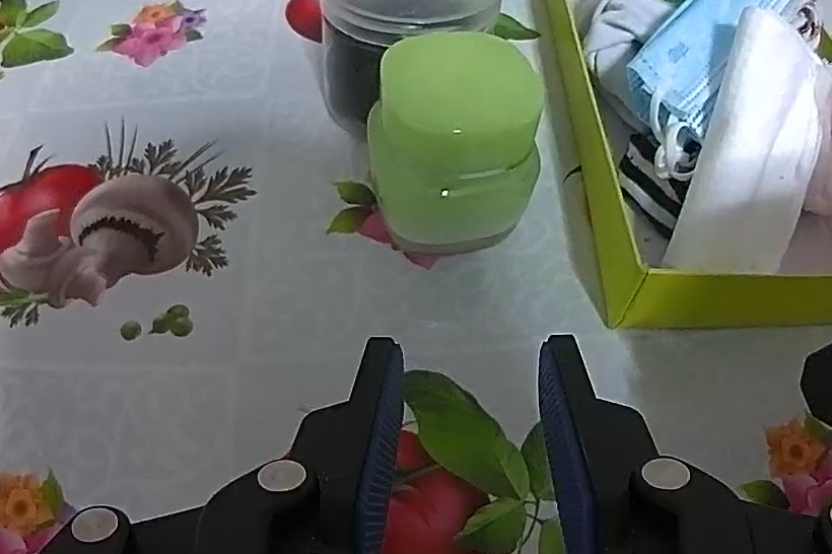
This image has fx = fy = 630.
Which vertical direction in the image is the lime green box located at [644, 295] from the green-lidded jar located at [453, 126]? Answer up or down.
Down
Imagine someone sliding the blue face mask located at [672, 80] over to the green-lidded jar located at [453, 126]. Right or left, in the image?
Left
Toward which side of the image, left or right, must the lime green box located at [644, 295] move to be horizontally centred?
Left
Is the green-lidded jar located at [453, 126] too big across to fit between gripper fingers set to 0.04 metres?
Yes
If someone slid the lime green box located at [644, 295] over to the blue face mask located at [672, 80], would it travel up or down in the frame?
Up
